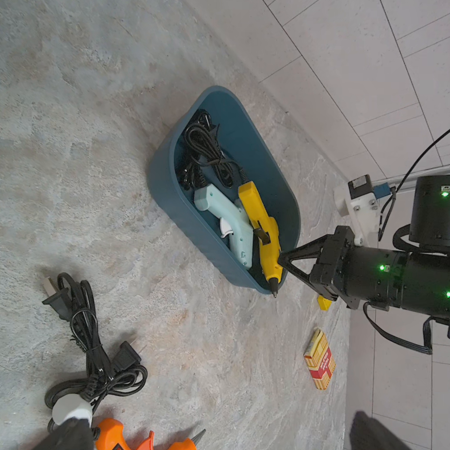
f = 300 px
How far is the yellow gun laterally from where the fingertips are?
Right by 59 mm

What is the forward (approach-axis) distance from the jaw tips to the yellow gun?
Approx. 350 mm

